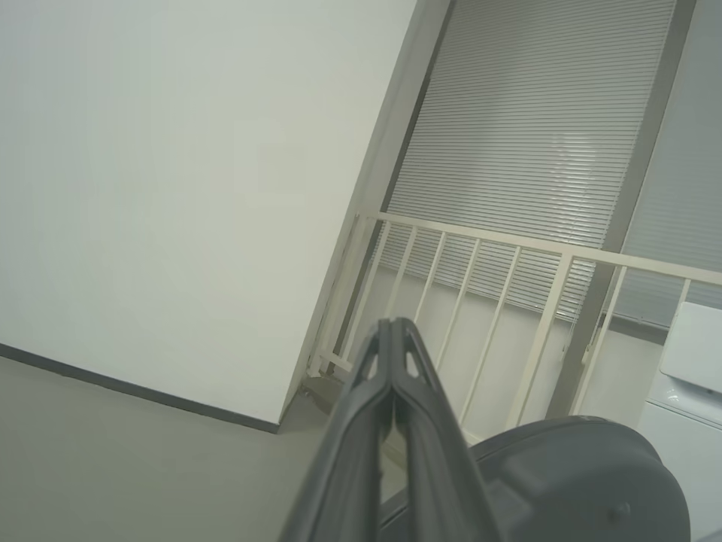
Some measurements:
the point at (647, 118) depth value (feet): 4
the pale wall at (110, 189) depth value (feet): 4
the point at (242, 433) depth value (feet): 4
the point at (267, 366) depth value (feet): 4
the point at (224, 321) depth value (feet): 4
